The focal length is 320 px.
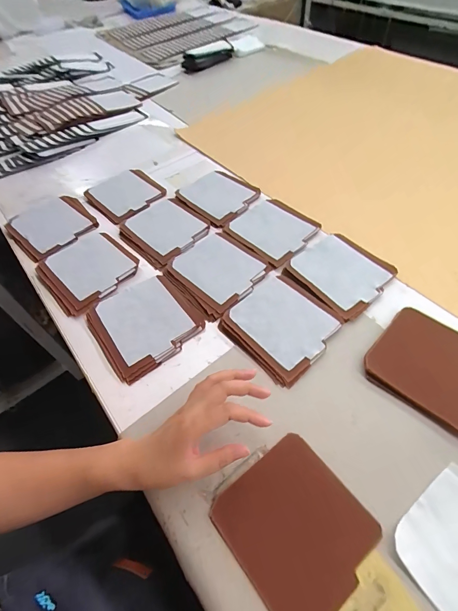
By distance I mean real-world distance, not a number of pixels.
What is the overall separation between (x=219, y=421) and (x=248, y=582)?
0.487 feet

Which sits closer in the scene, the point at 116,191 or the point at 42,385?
the point at 116,191

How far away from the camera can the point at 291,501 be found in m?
0.34

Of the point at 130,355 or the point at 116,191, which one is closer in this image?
the point at 130,355

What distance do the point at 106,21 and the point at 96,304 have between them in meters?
1.52

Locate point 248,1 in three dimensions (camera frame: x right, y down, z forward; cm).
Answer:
(8.9, -135.1, 144.1)

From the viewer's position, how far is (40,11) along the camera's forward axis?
41.06 inches

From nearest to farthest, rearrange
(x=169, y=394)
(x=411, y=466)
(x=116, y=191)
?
(x=411, y=466)
(x=169, y=394)
(x=116, y=191)

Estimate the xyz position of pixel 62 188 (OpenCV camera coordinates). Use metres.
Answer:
(-0.342, -0.241, 0.666)

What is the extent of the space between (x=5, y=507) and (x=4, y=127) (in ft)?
2.82

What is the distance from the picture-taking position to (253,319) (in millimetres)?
468

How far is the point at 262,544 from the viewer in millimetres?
320

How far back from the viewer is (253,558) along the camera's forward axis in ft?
1.03

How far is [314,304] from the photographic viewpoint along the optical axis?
0.48 metres

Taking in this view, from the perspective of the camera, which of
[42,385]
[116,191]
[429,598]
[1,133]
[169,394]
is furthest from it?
[42,385]

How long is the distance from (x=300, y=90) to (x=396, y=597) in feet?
4.24

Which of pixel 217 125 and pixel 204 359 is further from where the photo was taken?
pixel 217 125

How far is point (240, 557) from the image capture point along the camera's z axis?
31.5 cm

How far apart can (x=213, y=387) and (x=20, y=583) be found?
0.714 ft

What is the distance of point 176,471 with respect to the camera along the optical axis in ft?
1.02

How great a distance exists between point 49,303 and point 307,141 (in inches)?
45.74

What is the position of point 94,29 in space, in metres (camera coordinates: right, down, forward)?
(-0.481, -0.983, 1.155)

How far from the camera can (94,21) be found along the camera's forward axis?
116.2 centimetres
